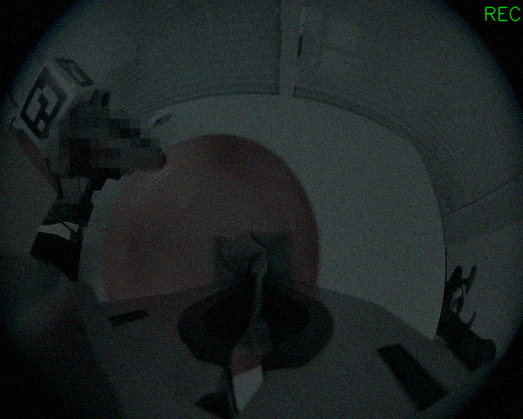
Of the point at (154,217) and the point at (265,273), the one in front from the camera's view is the point at (265,273).
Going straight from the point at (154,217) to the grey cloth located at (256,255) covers 14.3 centimetres.
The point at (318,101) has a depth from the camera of 21.9 centimetres.
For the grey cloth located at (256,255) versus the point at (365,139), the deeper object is the point at (365,139).
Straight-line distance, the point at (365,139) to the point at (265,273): 27.5 centimetres.
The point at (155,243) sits 12.3 centimetres from the camera.
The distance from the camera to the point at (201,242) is 12.0 centimetres.
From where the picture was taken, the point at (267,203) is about 12.6 centimetres away.
